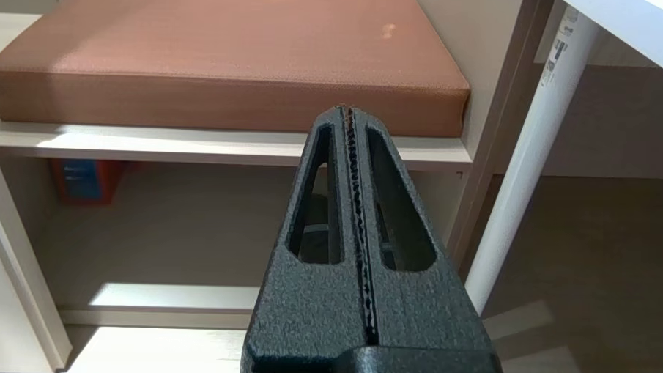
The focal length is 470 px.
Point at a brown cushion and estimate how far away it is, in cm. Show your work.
Location: (156, 52)
Edges: (7, 46), (454, 62)
Size in pixels = sqrt((454 - 7)^2 + (62 - 46)^2) = 447 px
Physical size: about 67.2 cm
Depth = focal length * physical size / size in pixels = 470 * 67.2 / 447 = 70.7 cm
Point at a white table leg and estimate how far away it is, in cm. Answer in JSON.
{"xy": [576, 31], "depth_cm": 48.1}
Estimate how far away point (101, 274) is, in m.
0.920
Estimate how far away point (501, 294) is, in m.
0.997
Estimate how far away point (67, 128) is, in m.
0.691
